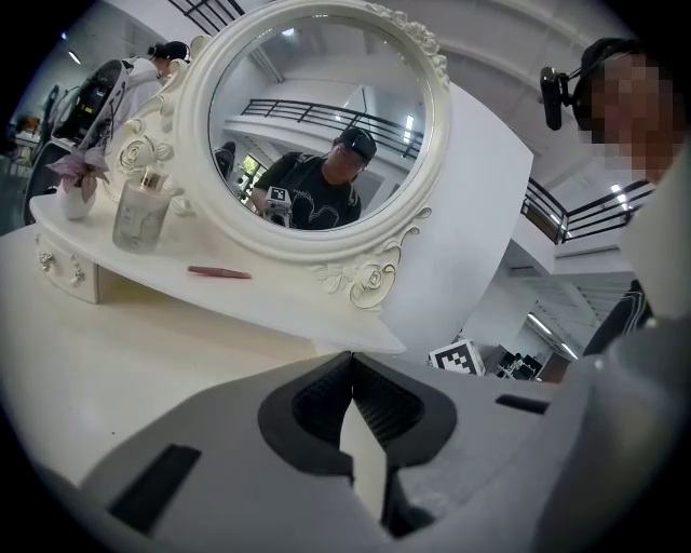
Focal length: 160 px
<question>Compute the depth of point (204,227) in camera coordinates. Answer in meters. Leave out the unit.</question>
<answer>0.203</answer>
<question>Is point (395,339) located more distant from the camera compared to point (244,337)? Write 1 for yes and 0 for no.</question>
<answer>1</answer>
<question>Length of the straight line joining point (395,339) and point (492,233) (meters)? Leave out the unit.</question>
<answer>0.643</answer>
<question>What is the distance between point (244,337) and point (361,307), measured point to point (meters)? Leave out the unit.</question>
<answer>0.265</answer>
<question>Tell which is farther away: point (194,273) or point (361,307).</question>
<answer>point (361,307)</answer>
